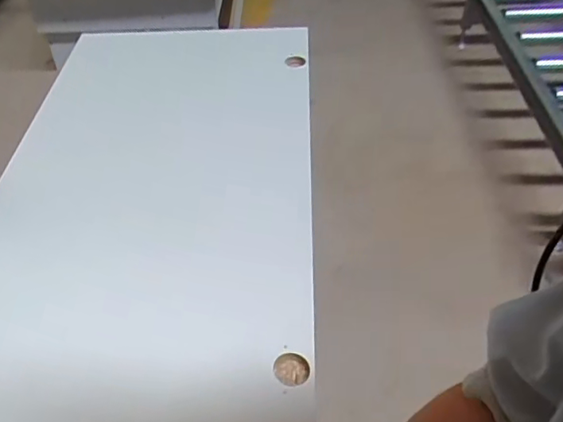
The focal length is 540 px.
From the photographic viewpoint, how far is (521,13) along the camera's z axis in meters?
2.184

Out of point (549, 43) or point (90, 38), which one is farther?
point (549, 43)

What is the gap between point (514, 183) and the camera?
80.03 inches

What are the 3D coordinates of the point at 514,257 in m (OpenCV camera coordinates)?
(0.839, 0.169, 2.090)

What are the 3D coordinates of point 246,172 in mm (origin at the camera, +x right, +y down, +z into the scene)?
(-90, -98, 1355)

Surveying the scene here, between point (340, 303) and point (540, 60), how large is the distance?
115.0 centimetres

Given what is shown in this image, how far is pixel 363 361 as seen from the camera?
2.103m

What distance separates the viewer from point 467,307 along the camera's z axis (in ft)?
6.900

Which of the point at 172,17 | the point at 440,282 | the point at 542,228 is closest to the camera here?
the point at 172,17

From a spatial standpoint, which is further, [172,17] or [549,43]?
[549,43]

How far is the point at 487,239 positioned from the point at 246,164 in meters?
1.111

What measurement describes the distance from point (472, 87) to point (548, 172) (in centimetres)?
55.5

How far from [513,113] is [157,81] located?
166.0 centimetres

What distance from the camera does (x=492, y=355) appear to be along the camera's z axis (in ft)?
1.061

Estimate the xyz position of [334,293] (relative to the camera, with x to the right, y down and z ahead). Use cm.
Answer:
(19.4, 31.6, 209.3)

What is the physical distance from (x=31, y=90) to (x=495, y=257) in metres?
1.696

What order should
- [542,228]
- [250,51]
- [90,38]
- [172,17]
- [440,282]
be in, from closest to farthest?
[90,38], [250,51], [172,17], [542,228], [440,282]

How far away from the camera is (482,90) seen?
2.452 metres

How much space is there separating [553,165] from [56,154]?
1826 mm

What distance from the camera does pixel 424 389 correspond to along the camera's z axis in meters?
2.155

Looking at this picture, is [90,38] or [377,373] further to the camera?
[377,373]

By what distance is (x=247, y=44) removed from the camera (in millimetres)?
1038

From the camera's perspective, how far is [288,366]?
1.752ft
